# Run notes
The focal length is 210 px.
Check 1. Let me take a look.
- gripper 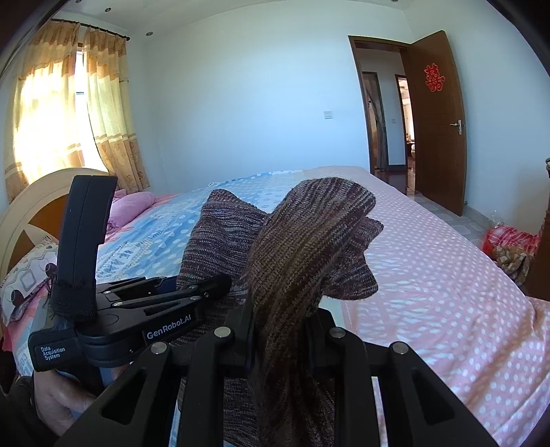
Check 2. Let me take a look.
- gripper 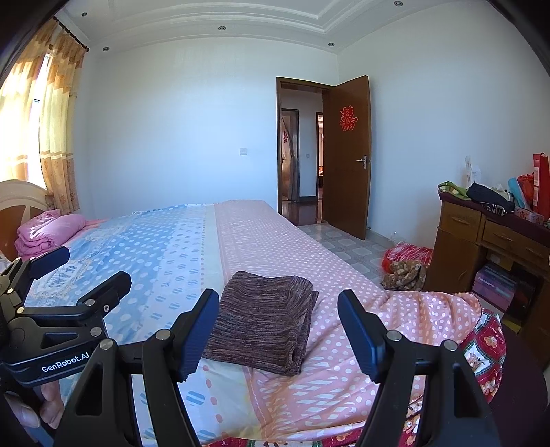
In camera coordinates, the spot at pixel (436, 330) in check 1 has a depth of 21.3 centimeters.
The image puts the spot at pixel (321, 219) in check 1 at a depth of 11.0 centimeters.
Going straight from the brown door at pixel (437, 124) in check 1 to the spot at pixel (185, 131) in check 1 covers 289.9 centimeters.
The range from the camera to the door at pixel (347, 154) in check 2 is 242.6 centimeters.
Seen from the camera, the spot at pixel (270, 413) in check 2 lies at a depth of 23.3 centimeters.
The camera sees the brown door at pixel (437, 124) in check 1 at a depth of 158.2 centimeters.
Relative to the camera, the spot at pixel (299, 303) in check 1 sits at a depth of 8.9 centimeters.
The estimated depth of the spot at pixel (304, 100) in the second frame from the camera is 383.2 centimeters.
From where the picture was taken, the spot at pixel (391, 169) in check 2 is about 193.6 centimeters away.
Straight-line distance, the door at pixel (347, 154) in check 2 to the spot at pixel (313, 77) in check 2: 124.6 centimeters.
